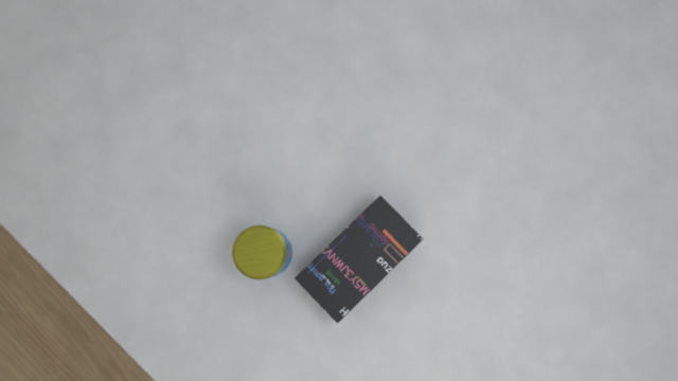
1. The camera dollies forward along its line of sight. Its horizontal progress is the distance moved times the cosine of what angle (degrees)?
84 deg
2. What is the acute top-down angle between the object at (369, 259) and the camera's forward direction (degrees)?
49 deg
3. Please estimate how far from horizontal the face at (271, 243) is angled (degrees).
0 deg
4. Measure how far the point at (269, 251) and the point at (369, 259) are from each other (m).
0.142 metres
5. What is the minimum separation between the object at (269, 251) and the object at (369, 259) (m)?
0.020 metres
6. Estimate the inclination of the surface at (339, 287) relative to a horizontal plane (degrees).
0 deg
